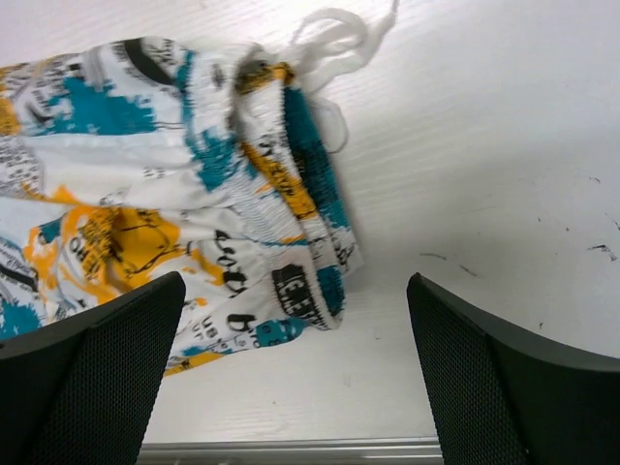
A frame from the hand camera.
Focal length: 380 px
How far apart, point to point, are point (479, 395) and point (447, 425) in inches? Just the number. 1.0
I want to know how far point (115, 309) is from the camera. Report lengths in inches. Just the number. 4.0
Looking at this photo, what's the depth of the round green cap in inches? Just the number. Not visible
